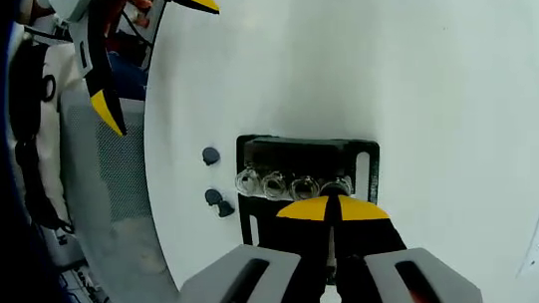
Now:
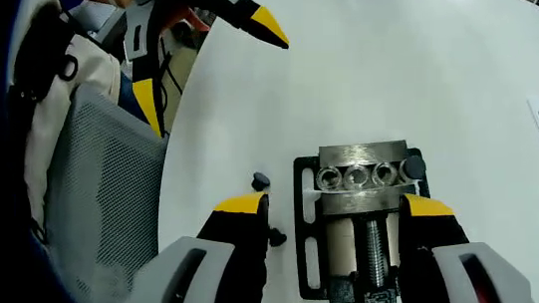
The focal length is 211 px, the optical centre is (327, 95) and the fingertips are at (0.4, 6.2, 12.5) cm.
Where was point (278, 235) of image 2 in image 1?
[228, 207]
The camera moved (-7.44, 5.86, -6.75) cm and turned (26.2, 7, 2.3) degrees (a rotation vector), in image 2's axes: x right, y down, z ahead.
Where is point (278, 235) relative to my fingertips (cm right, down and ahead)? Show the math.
Match in image 1: (228, 207)
Lens distortion: too large to triangulate
Estimated depth ≈ 16.4 cm
Right of the camera ≈ -4.7 cm
Down from the camera ≈ 13.2 cm
Offset = (right, down, depth) - fingertips = (-4.7, 13.2, 16.4) - (0.4, 6.2, 12.5) = (-5.1, 7.0, 3.9) cm
Between the fingers? no
